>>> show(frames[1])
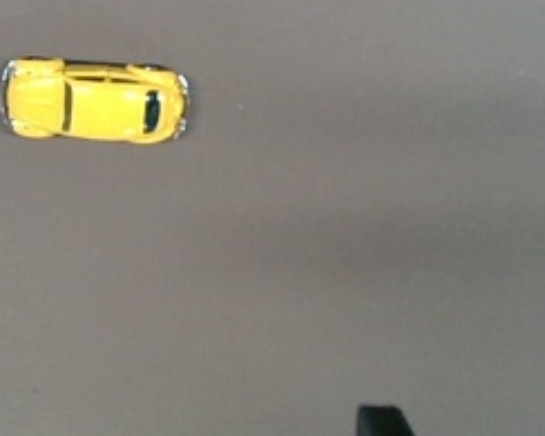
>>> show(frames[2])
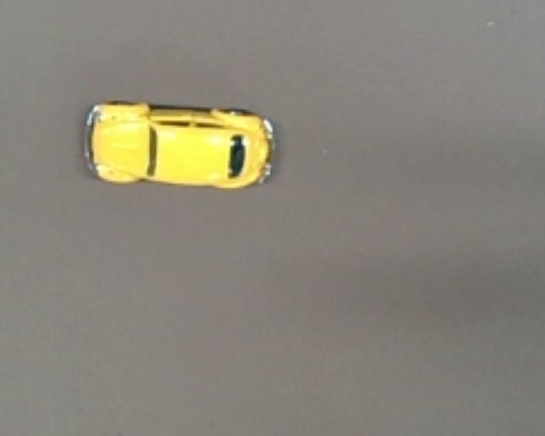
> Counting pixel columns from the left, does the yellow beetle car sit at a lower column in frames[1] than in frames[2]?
yes
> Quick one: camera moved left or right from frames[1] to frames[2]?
left
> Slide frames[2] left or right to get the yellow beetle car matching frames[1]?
left
